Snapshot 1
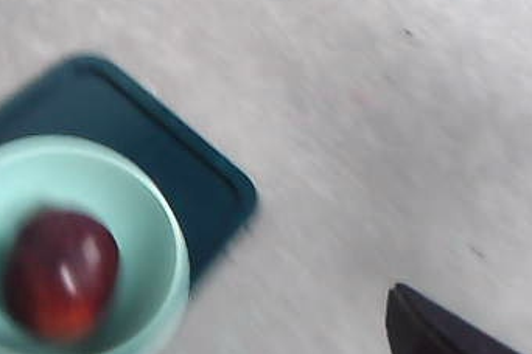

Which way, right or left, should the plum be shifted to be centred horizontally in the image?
right

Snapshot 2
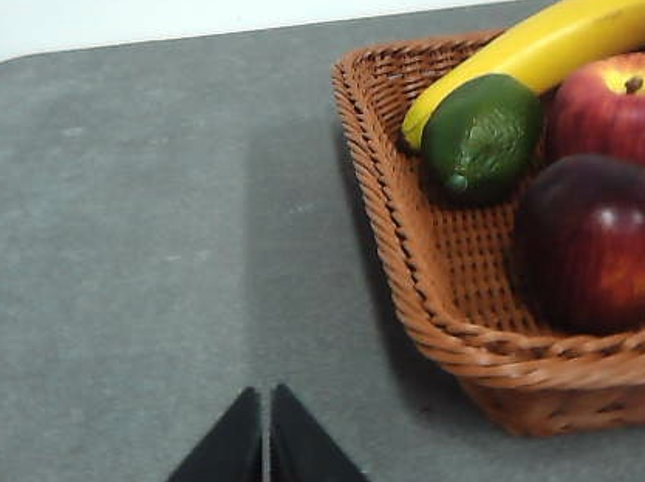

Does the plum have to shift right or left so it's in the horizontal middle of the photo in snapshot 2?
left

